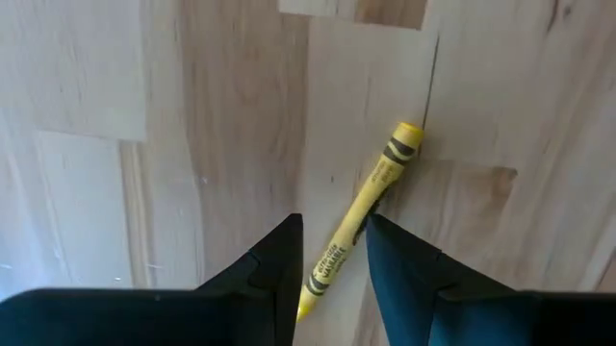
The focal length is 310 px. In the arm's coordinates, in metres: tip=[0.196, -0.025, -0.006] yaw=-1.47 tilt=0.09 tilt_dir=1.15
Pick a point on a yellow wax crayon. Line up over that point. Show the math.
Yellow wax crayon: at (358, 213)
Where the gripper would land: (338, 221)
Error right in the image ≈ 0.006 m
Error up in the image ≈ 0.003 m
Image right, in the arm's axes = (cos(yaw), sin(yaw)) = (cos(-1.47), sin(-1.47)) = (0.101, -0.995)
Image up, in the arm's axes = (-sin(yaw), cos(yaw)) = (0.995, 0.101)
Move = error right · image right + error up · image up = 0.006 · (0.101, -0.995) + 0.003 · (0.995, 0.101) = (0.004, -0.006) m
Target = tip + move = (0.196, -0.025) + (0.004, -0.006) = (0.200, -0.031) m
Length of the move = √(0.004² + (-0.006)²) = 0.007 m
Lined up before the move (within 0.02 m)? 0.007 < 0.02, so yes
